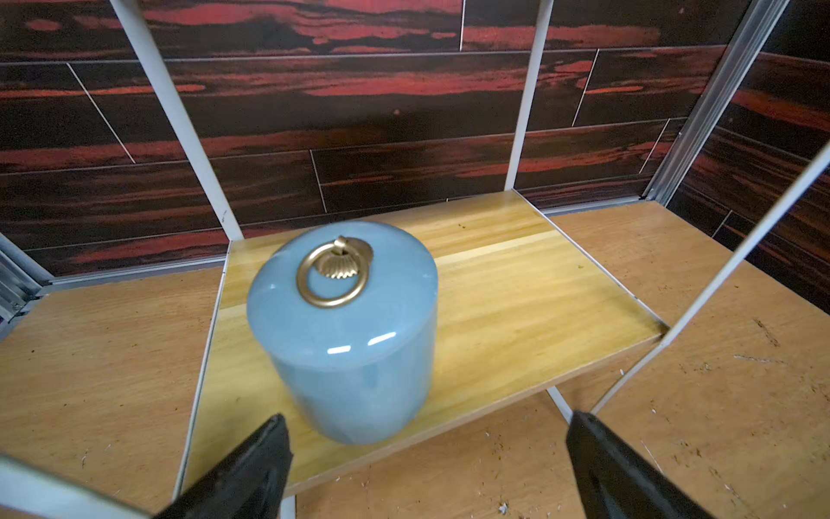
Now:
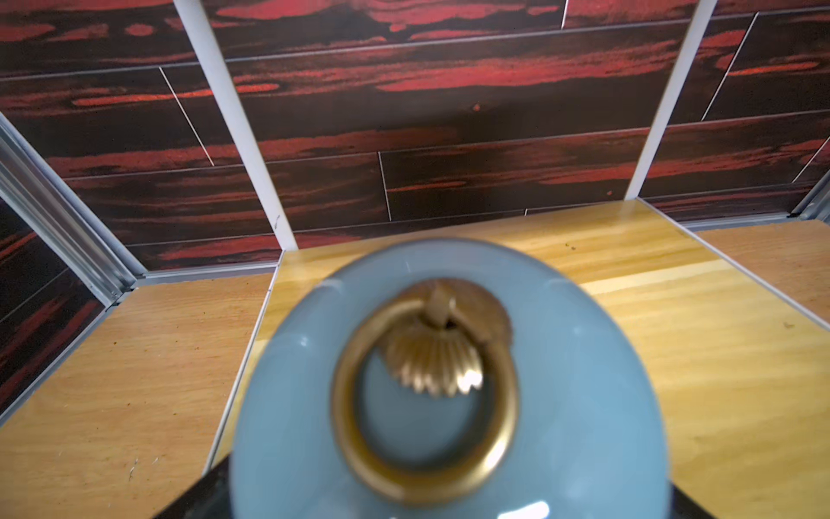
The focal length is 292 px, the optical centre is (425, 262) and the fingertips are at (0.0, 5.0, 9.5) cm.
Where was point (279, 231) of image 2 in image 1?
[226, 224]
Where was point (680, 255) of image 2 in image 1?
[531, 228]
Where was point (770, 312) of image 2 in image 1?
[572, 260]
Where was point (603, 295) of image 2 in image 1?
[478, 256]
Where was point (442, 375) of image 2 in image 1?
[340, 271]
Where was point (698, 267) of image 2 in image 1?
[539, 236]
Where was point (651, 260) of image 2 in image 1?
[512, 232]
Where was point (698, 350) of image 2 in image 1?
[528, 284]
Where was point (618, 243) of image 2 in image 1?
[494, 222]
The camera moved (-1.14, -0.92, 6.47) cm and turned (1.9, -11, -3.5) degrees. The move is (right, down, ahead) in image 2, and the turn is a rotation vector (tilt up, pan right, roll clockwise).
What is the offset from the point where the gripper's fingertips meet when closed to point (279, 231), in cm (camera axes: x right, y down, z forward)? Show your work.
In image 1: (226, 224)
Lens distortion: small
With the camera's turn undone = (226, 224) rotated by (-1.9, 11, 3.5) degrees = (302, 228)
Shift in x = 302 - 279 = 23 px
Pixels from centre = 302 - 425 = -123 px
Depth = (focal length × move right - pixels from centre × move ahead) / shift = (292 × (-1.14) - (-123) × 6.47) / 23 = (-332.88 - (-795.81)) / 23 = 462.93 / 23 = 20.1 cm
Right of the camera = (x - centre x) × depth / focal length = (279 - 425) × 20.1 / 292 = -10.1 cm
Down from the camera = (y - centre y) × depth / focal length = (231 - 262) × 20.1 / 292 = -2.1 cm
From the fingertips = (right, down, depth) - fingertips = (-10.1, -2.1, 20.1) - (0.0, 5.0, 9.5) = (-10.1, -7.1, 10.6) cm
Between the fingers? no
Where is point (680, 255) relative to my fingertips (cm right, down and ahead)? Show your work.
In image 1: (531, 228)
Lens distortion: small
With the camera's turn undone = (531, 228) rotated by (-1.9, 11, 3.5) degrees = (601, 244)
Shift in x = 601 - 680 = -79 px
Pixels from centre = 601 - 425 = 176 px
Depth = (focal length × move right - pixels from centre × move ahead) / shift = (292 × (-1.14) - 176 × 6.47) / (-79) = (-332.88 - 1138.72) / (-79) = -1471.6 / (-79) = 18.6 cm
Right of the camera = (x - centre x) × depth / focal length = (680 - 425) × 18.6 / 292 = 16.2 cm
Down from the camera = (y - centre y) × depth / focal length = (255 - 262) × 18.6 / 292 = -0.4 cm
From the fingertips = (right, down, depth) - fingertips = (16.2, -0.4, 18.6) - (0.0, 5.0, 9.5) = (16.2, -5.4, 9.1) cm
Between the fingers? no
